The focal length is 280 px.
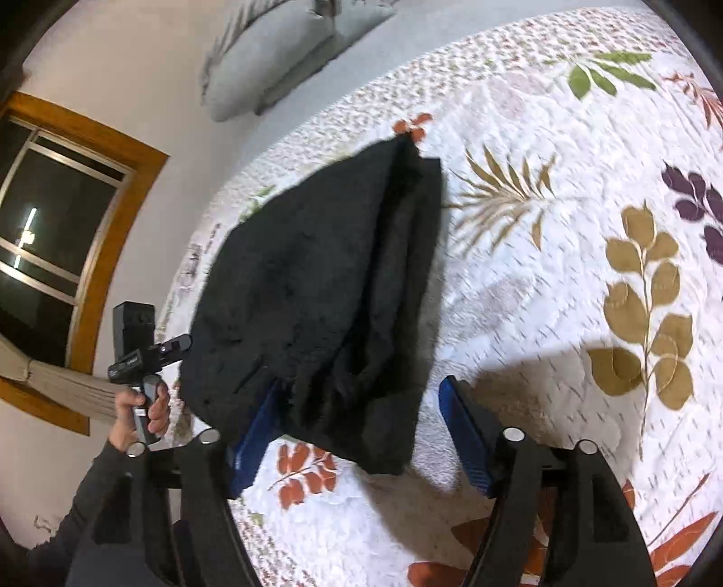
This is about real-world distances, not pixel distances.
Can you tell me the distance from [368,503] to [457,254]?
0.161m

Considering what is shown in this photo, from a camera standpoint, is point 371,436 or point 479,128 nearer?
point 371,436

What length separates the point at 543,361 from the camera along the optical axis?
10.3cm

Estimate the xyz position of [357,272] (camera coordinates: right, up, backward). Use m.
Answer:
(-0.002, 0.018, -0.147)

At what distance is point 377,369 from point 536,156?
0.544 feet

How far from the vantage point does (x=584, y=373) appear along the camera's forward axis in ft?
0.287

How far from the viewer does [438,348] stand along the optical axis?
0.145m

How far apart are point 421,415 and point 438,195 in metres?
0.132

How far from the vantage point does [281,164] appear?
0.494 meters

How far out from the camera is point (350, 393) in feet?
0.458

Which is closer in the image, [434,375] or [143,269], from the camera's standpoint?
[434,375]

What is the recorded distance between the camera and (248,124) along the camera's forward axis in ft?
4.981

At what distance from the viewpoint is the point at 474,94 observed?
193 millimetres

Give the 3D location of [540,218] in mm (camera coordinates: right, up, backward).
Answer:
(97, 48, -122)

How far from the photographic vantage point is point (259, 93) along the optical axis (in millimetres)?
793

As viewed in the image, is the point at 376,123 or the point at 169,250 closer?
the point at 376,123

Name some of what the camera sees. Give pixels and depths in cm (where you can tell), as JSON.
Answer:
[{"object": "grey pillow", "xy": [280, 49]}, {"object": "bedspread", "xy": [564, 280], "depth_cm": 10.6}]

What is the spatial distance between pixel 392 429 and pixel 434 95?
32.5 centimetres
